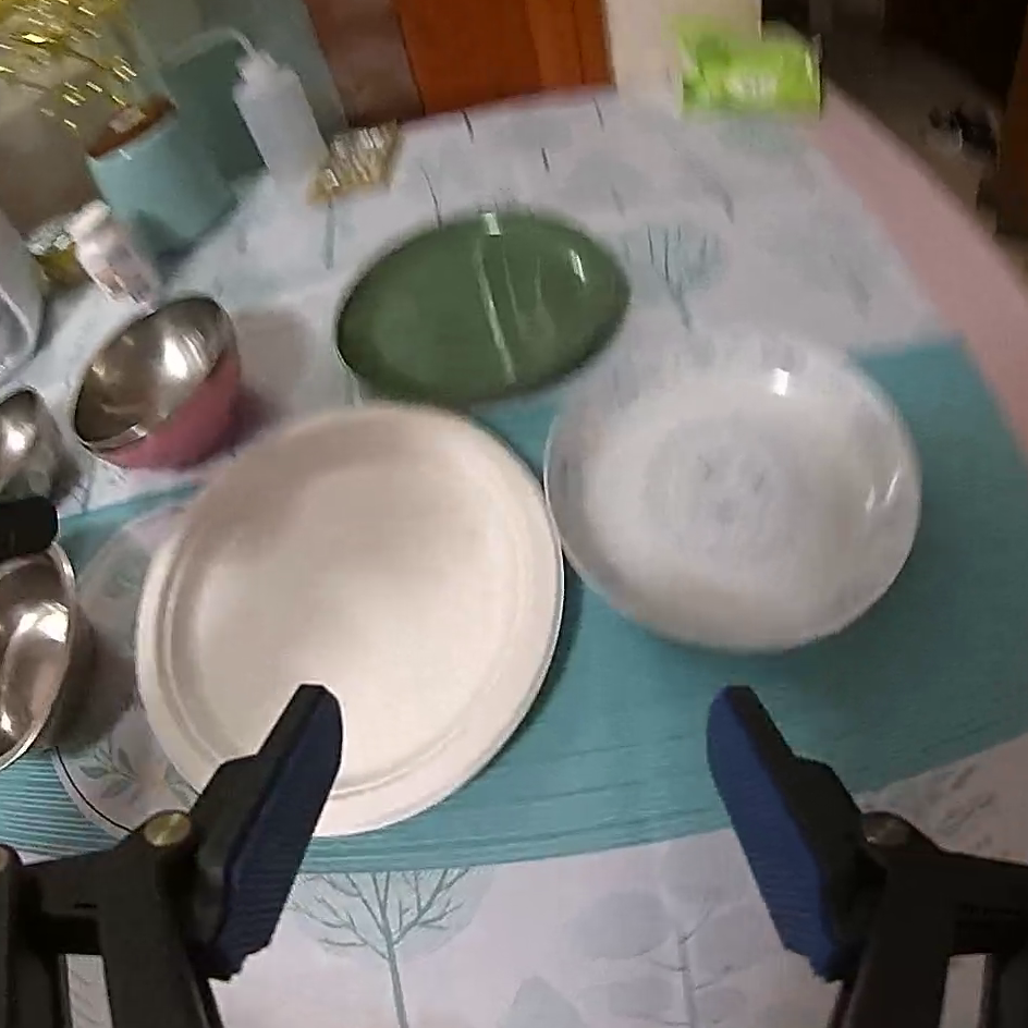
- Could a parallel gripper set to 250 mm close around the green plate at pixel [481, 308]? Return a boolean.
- True
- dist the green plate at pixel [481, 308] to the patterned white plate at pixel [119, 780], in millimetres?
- 350 mm
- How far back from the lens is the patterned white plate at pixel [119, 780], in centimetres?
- 28.9 cm
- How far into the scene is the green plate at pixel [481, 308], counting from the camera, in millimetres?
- 402 mm
